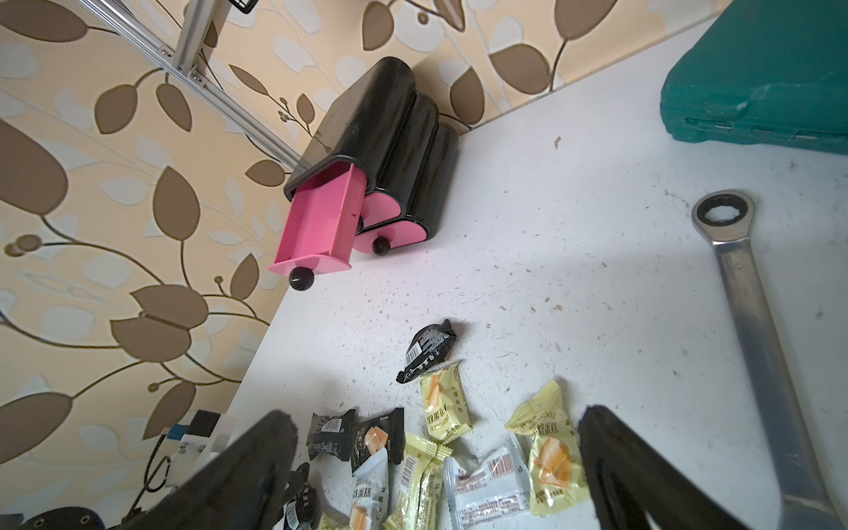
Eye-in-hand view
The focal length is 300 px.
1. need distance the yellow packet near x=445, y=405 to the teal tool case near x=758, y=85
About 341 millimeters apart.
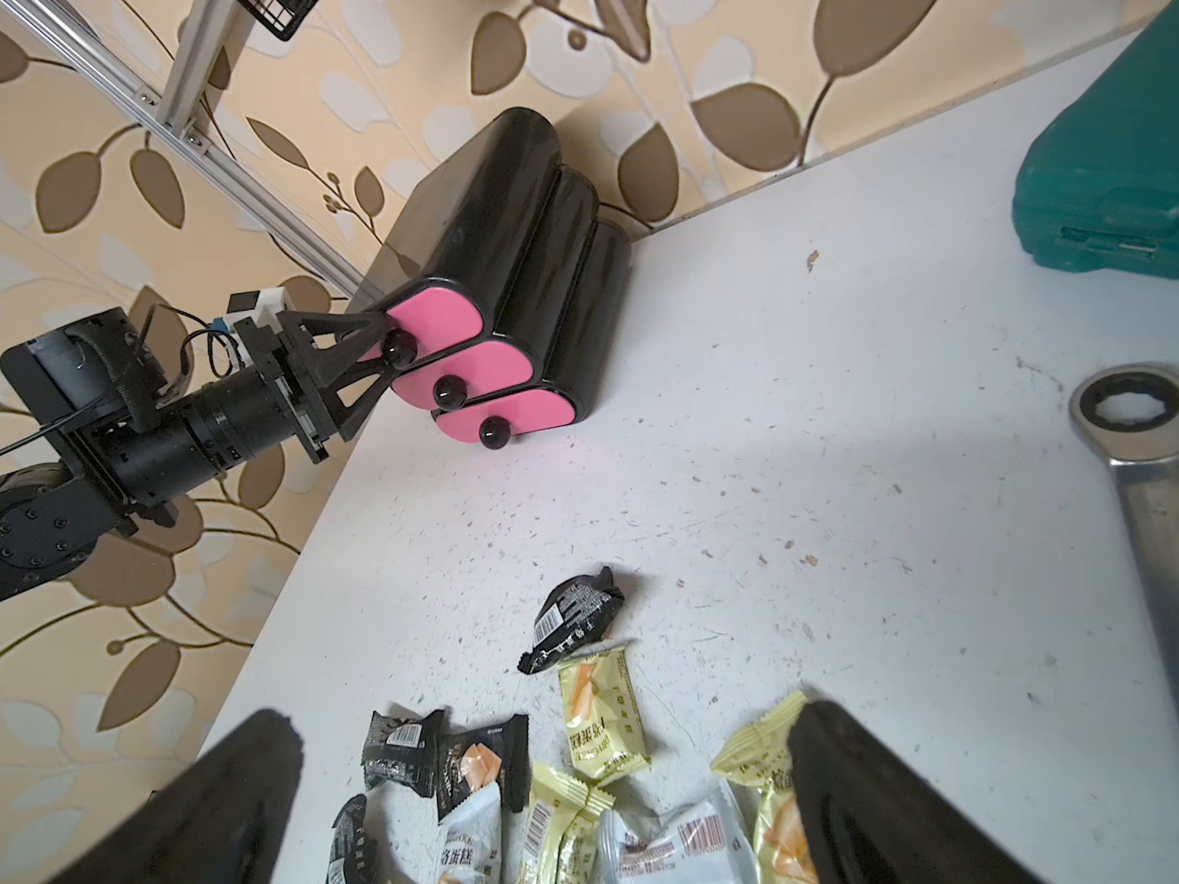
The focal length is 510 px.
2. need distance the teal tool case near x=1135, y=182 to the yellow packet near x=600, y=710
About 336 millimeters apart.
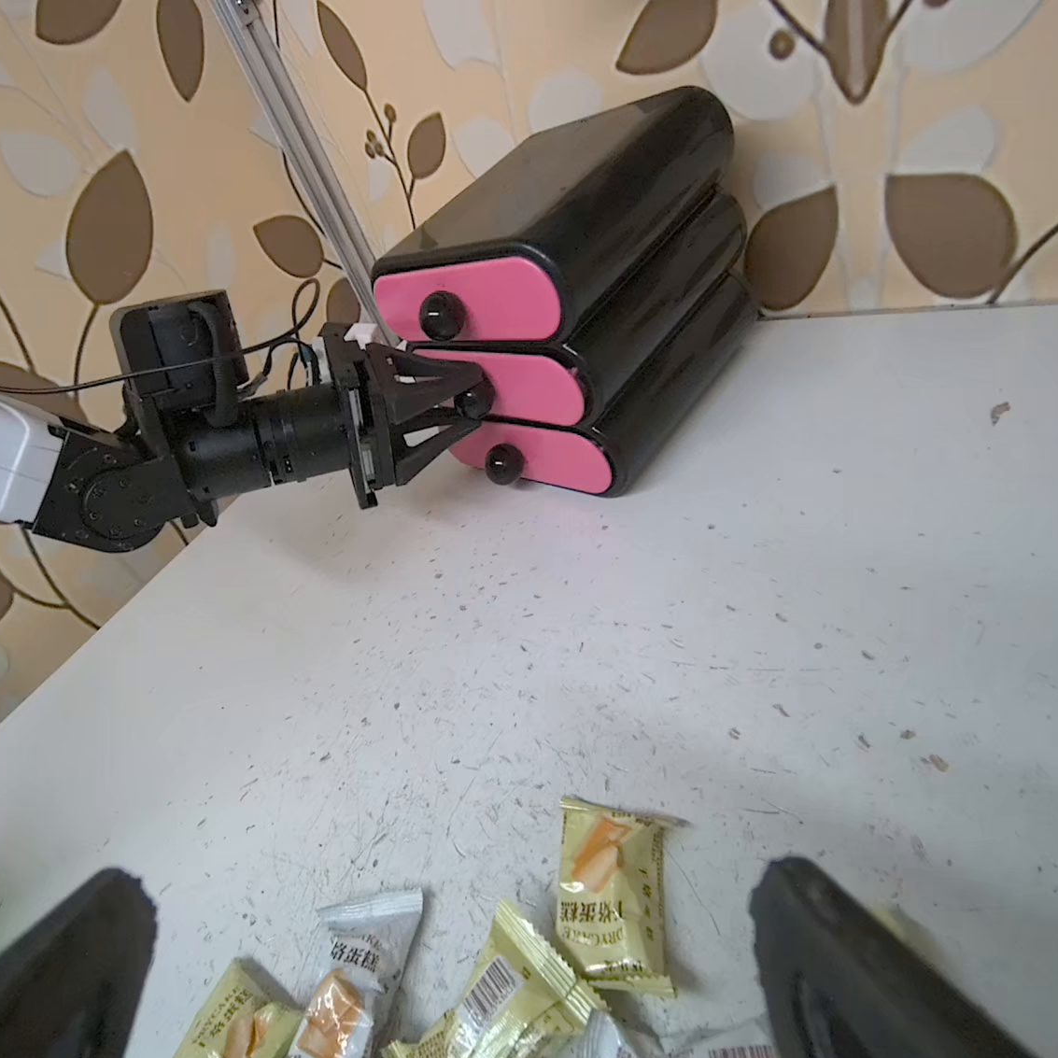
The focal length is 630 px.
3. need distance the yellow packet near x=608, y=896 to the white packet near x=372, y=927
About 121 millimeters apart.
